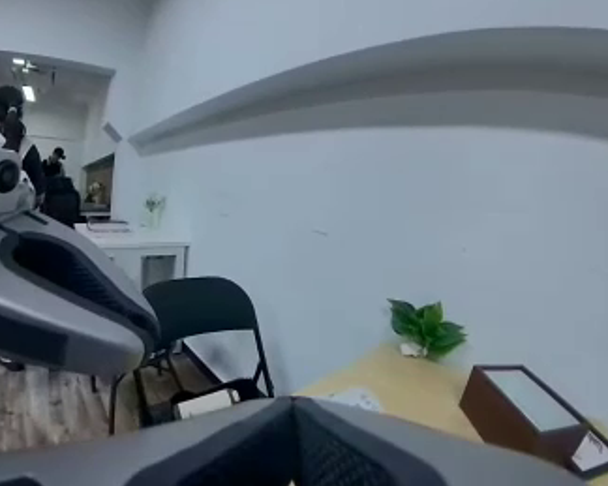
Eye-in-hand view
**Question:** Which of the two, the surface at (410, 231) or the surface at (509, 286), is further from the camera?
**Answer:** surface at (410, 231)

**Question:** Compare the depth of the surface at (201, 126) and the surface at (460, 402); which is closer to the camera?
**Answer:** surface at (460, 402)

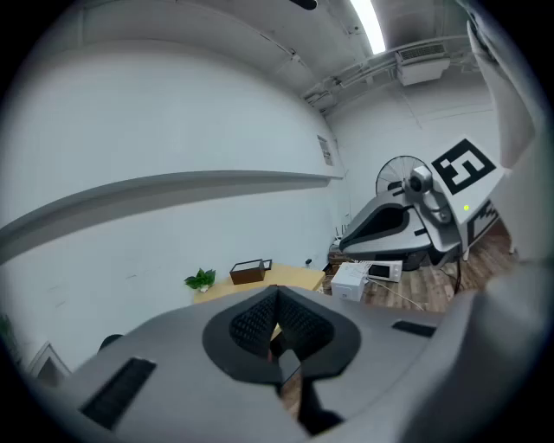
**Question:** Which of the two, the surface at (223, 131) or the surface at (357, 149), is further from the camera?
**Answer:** surface at (357, 149)

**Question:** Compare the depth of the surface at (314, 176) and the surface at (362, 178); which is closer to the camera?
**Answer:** surface at (314, 176)

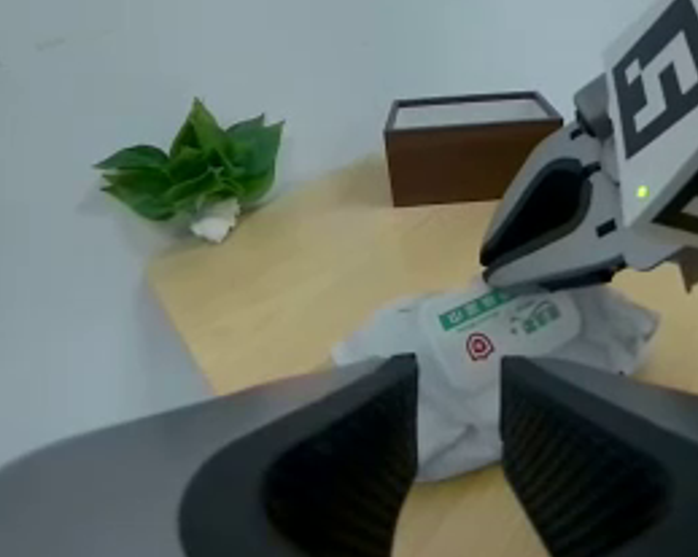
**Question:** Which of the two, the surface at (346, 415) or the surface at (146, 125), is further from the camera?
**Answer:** surface at (146, 125)

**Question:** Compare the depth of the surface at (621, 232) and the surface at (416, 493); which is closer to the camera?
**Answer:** surface at (621, 232)

